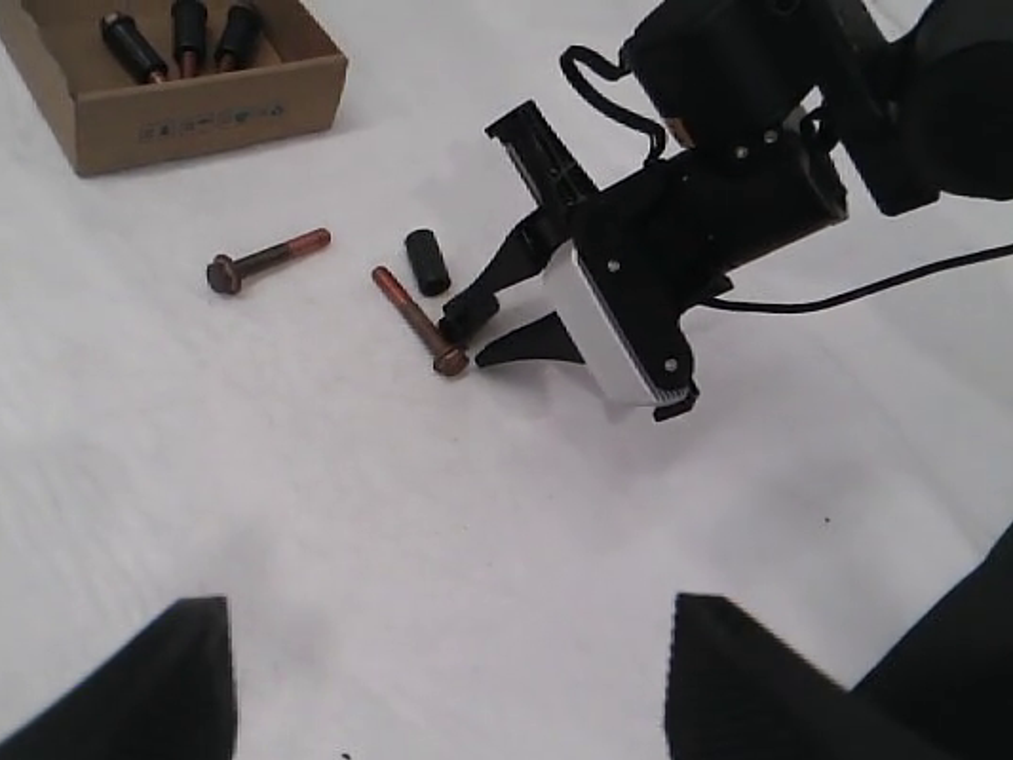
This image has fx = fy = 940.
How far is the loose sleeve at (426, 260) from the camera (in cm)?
53.1
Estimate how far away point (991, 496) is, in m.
0.575
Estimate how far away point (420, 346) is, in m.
0.504
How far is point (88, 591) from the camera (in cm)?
39.1
